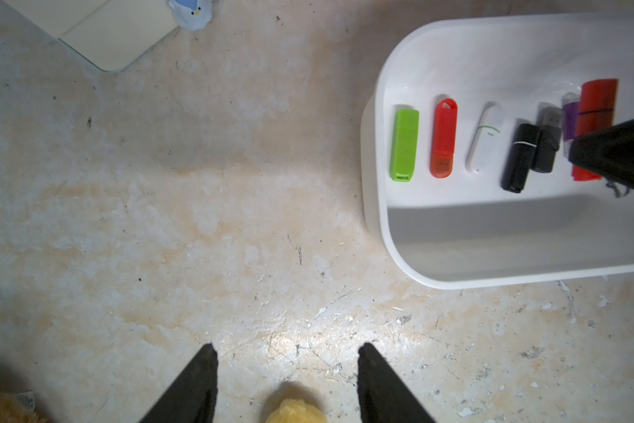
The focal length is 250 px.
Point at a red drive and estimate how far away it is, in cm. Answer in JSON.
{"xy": [446, 110], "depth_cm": 21.6}
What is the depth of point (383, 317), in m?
0.235
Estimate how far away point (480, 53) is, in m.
0.185
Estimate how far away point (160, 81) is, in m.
0.214
